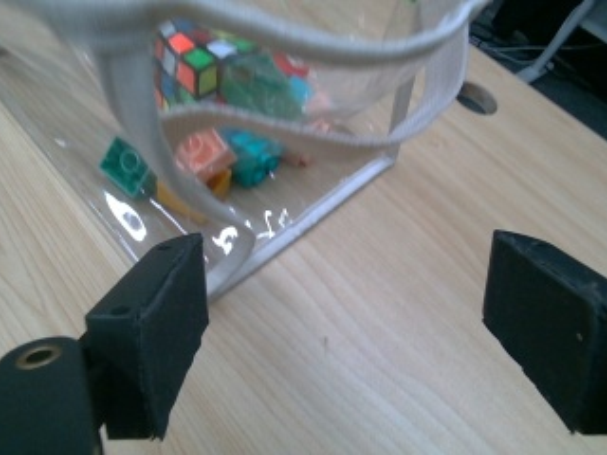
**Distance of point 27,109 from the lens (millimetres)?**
272

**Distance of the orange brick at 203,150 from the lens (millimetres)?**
229

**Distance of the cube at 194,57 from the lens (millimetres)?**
249

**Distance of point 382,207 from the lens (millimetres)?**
295

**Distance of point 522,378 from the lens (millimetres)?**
246

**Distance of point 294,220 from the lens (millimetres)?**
267

